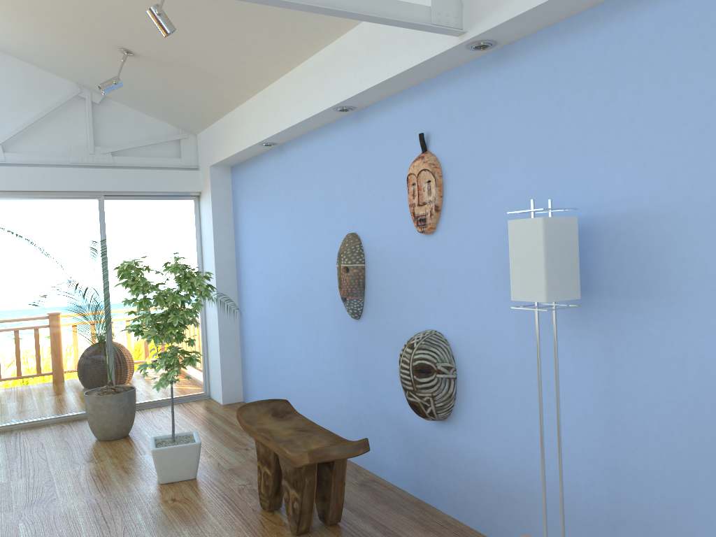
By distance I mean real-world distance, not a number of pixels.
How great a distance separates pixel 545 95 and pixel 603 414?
1.24 metres

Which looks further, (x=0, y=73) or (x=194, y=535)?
(x=0, y=73)

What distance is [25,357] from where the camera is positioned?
5263 mm

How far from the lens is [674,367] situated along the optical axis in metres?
2.04

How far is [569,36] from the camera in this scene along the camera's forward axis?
233 cm

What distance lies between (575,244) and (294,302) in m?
2.76

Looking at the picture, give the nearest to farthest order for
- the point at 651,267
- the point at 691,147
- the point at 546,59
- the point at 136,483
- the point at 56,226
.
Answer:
the point at 691,147 < the point at 651,267 < the point at 546,59 < the point at 136,483 < the point at 56,226

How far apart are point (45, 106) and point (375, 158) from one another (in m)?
3.42

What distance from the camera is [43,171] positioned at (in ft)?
17.3

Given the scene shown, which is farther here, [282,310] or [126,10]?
[282,310]

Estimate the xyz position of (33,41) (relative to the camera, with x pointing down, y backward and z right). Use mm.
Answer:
(-1746, -4773, -2500)

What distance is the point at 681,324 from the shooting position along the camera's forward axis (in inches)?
79.0

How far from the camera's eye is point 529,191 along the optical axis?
8.36 feet

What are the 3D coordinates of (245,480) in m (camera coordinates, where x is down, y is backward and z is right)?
(1.29, -3.78, -0.68)

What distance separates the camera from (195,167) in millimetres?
5931

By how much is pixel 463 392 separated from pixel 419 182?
3.46 ft

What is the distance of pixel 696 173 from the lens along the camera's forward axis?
194 cm

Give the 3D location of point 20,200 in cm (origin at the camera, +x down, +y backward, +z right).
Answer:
(-58, -525, -285)

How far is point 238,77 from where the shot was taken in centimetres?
437

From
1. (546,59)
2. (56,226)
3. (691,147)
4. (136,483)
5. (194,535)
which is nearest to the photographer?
(691,147)

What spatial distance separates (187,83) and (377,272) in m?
2.31

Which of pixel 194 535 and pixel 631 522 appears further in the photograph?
pixel 194 535

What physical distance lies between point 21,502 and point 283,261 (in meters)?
2.32
